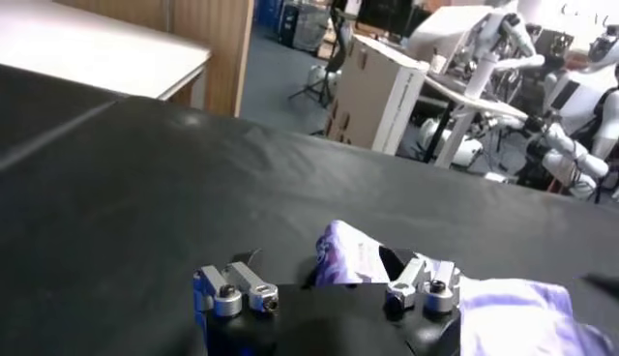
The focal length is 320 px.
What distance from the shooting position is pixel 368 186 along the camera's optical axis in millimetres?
488

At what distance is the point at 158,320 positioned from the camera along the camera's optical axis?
0.23 meters

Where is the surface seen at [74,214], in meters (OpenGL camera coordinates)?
(-0.222, -0.034, -0.297)

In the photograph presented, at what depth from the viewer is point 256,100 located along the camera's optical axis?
3140mm

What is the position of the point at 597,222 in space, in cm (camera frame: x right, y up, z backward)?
(54.2, -8.4, -59.3)

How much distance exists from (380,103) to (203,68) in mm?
661

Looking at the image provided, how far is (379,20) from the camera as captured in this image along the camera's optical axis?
79.62 inches

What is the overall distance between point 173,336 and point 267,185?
0.734ft

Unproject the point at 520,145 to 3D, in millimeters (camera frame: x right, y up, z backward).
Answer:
(2682, 417, -4003)

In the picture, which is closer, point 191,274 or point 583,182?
point 191,274

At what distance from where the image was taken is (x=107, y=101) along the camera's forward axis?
50.6 cm

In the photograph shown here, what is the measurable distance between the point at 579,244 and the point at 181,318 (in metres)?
0.60

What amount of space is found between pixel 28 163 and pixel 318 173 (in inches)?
13.66

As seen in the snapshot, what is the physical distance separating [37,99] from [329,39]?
18.723ft

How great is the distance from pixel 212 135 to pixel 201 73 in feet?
2.12

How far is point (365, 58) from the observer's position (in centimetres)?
144.3

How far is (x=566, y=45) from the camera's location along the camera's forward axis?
21.310ft

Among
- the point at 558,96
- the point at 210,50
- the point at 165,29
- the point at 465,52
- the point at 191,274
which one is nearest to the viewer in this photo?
the point at 191,274

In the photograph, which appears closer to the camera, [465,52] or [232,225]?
[232,225]

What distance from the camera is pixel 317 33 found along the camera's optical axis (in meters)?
5.83

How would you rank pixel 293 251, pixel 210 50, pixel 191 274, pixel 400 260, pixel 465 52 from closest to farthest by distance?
pixel 400 260
pixel 191 274
pixel 293 251
pixel 210 50
pixel 465 52

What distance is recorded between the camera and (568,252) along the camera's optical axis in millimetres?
473

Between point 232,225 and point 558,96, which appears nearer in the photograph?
point 232,225
